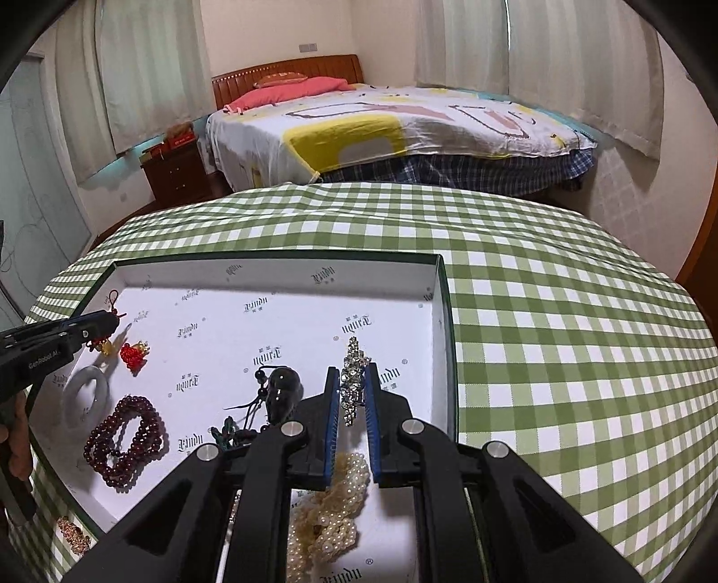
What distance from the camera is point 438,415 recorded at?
11.8 centimetres

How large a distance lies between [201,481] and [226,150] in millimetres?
1230

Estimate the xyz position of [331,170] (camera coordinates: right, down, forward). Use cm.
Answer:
(-3.1, -22.6, 41.3)

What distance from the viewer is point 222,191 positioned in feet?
5.838

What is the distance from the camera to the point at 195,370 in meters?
0.159

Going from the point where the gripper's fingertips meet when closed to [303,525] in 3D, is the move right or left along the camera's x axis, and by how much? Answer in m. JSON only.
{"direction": "left", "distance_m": 0.020}

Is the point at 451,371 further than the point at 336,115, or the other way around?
the point at 336,115

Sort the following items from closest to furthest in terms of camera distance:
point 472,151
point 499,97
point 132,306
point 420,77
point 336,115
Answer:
point 132,306, point 336,115, point 472,151, point 499,97, point 420,77

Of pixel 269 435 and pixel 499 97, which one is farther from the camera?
pixel 499 97

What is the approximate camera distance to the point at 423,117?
1.432 feet

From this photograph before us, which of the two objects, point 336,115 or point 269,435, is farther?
point 336,115

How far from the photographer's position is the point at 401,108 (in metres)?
0.510

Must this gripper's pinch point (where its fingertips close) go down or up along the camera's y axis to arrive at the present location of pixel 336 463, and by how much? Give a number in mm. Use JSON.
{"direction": "down", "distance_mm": 32}

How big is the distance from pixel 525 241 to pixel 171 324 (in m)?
0.322

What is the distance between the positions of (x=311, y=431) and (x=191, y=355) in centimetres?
13.4

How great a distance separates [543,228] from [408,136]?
29.6cm

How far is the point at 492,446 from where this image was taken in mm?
62

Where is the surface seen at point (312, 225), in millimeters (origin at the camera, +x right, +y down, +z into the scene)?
(-34, -74, 239)

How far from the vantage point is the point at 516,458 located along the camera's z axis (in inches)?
2.20

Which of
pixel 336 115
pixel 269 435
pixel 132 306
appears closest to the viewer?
pixel 269 435

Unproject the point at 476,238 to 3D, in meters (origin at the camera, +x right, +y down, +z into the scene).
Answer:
(0.111, -0.061, 0.217)

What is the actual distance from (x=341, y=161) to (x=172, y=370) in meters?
0.399

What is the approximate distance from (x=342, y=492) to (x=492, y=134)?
0.770 metres

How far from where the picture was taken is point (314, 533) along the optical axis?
0.084 m

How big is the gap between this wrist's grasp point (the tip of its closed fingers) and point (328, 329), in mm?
51

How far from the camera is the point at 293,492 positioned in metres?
0.108

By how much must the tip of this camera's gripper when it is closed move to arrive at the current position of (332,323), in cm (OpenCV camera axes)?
(-1.3, -2.6, 4.7)
